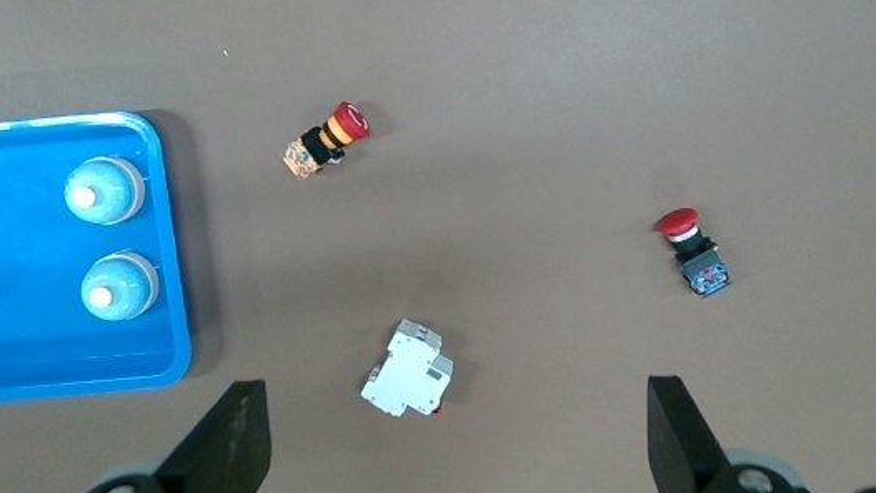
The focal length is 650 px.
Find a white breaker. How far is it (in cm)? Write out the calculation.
Position in the image: (407, 368)
Endpoints: (391, 416), (433, 332)
Size in pixels = √((433 − 391)² + (416 − 332)²) = 94 px
True size ≈ 8.6 cm
Depth = focal length × true size / size in pixels = 650 × 8.6 / 94 = 59.5 cm
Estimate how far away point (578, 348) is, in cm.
63.0
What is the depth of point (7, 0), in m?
0.601
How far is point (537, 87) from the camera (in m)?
0.604
